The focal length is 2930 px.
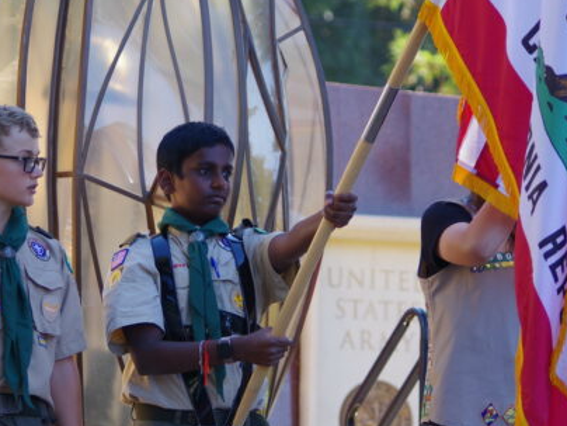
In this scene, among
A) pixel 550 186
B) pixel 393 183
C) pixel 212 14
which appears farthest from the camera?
pixel 393 183

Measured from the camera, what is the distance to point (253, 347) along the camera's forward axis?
23.8 ft

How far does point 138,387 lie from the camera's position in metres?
7.68

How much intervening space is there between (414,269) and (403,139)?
3.39 ft

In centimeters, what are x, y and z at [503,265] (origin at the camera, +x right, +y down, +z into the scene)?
(57, 13, 758)

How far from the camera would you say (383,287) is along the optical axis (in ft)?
56.1

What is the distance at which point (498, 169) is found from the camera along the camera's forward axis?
684cm

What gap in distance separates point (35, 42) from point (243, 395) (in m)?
1.99

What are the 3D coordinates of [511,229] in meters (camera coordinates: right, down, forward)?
(0.56, 0.04, 7.23)

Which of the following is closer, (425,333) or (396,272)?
(425,333)

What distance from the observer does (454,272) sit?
7.70 metres

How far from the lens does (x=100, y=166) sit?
900 cm

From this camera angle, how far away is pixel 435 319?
7807 mm

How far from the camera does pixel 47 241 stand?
7.82 m

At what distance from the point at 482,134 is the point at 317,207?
2726 mm

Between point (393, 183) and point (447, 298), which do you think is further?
point (393, 183)

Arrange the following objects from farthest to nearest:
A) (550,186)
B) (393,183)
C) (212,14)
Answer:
1. (393,183)
2. (212,14)
3. (550,186)

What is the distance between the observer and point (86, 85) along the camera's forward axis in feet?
29.3

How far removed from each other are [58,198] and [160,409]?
154 centimetres

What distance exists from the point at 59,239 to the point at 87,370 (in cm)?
41

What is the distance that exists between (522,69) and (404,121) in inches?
395

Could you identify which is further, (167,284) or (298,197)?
(298,197)

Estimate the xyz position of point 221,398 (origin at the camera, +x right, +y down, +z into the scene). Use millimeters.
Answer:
(-163, 484, 7664)
